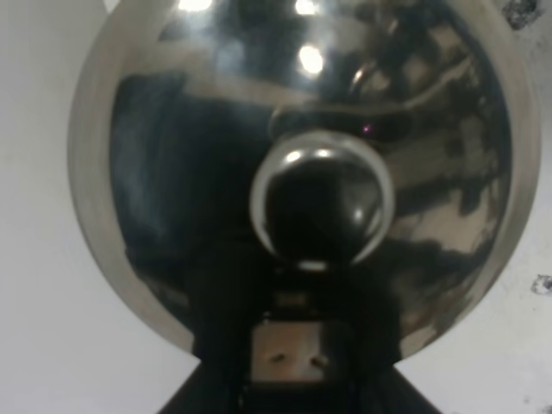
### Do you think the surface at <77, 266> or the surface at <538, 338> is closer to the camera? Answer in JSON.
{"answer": "surface at <538, 338>"}

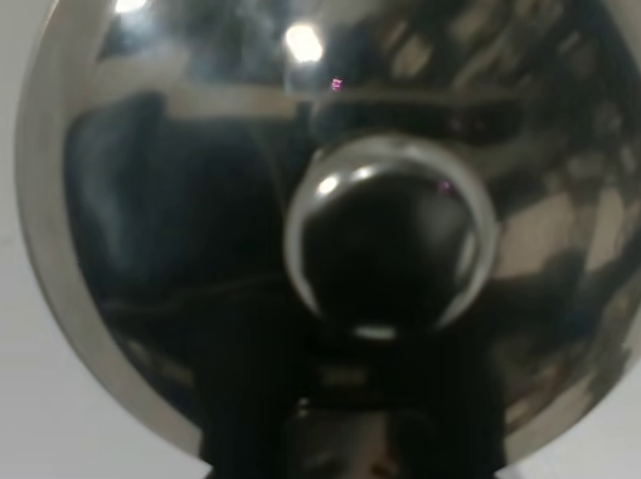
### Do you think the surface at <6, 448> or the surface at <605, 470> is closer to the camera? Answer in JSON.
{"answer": "surface at <6, 448>"}

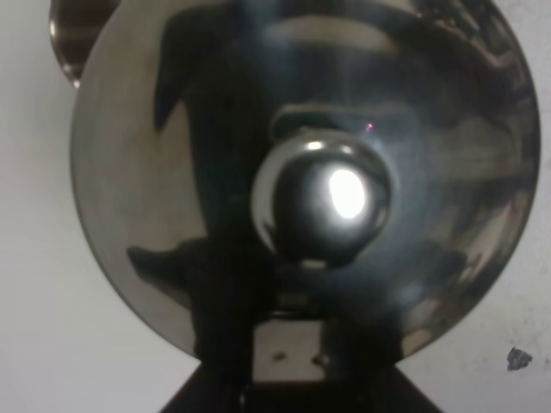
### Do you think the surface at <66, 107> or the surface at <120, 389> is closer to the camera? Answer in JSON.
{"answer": "surface at <66, 107>"}

